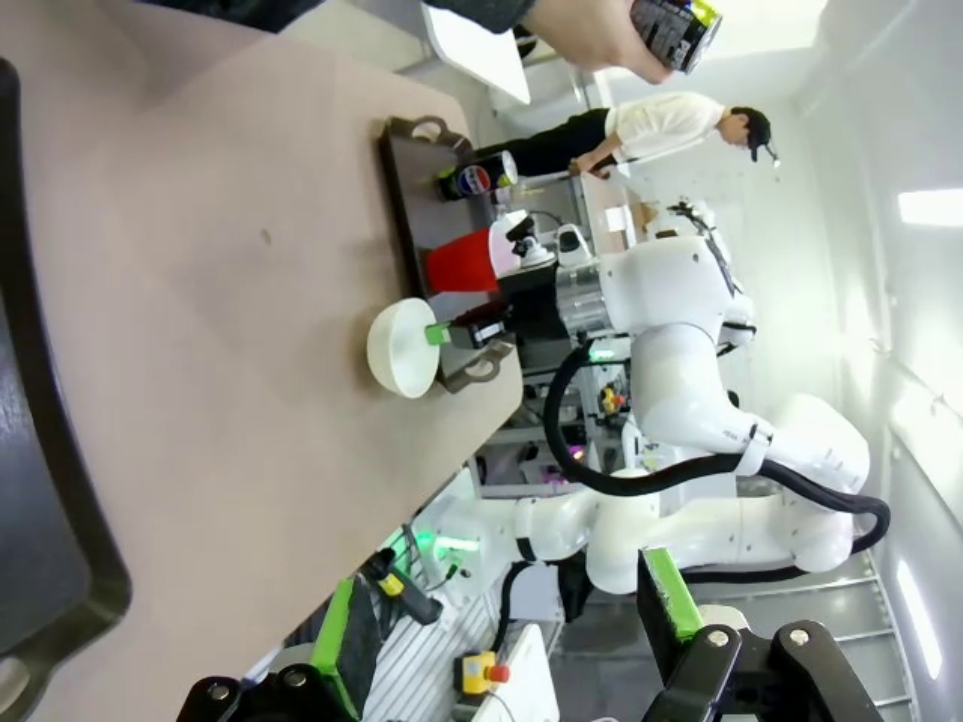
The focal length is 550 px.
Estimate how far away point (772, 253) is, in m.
3.873
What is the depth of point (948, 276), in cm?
223.7
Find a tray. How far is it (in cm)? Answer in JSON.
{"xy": [65, 582], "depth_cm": 26.3}
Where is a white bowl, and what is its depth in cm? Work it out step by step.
Pixel: (402, 360)
Endpoints: (404, 300), (404, 396)
Apparent span = 396 - 300 = 96 px
Physical span ≈ 10.8 cm
Distance from the camera = focal length · physical span / apparent span = 550 · 10.8 / 96 = 61.9 cm
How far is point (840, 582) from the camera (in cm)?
317.9
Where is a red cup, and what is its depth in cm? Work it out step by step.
Pixel: (456, 266)
Endpoints: (456, 239), (463, 291)
Apparent span = √((463 - 456)² + (291 - 239)²) = 52 px
Physical span ≈ 7.2 cm
Distance from the camera = focal length · physical span / apparent span = 550 · 7.2 / 52 = 76.2 cm
